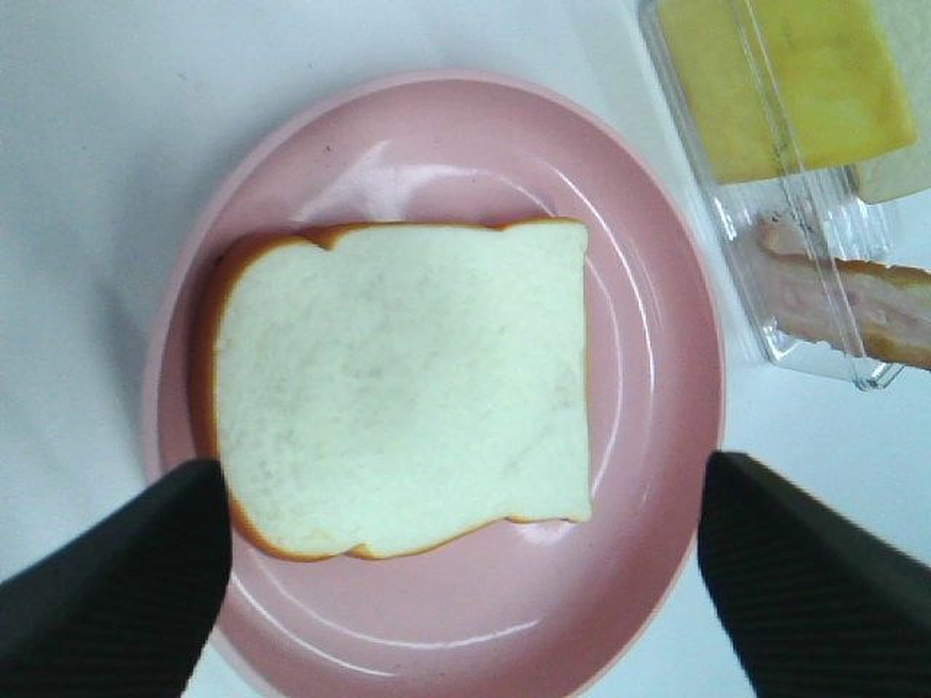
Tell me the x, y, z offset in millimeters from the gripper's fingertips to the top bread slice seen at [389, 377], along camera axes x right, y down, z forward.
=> (-22, -14, 91)
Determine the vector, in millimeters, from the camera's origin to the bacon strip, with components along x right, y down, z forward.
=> (161, -8, 274)
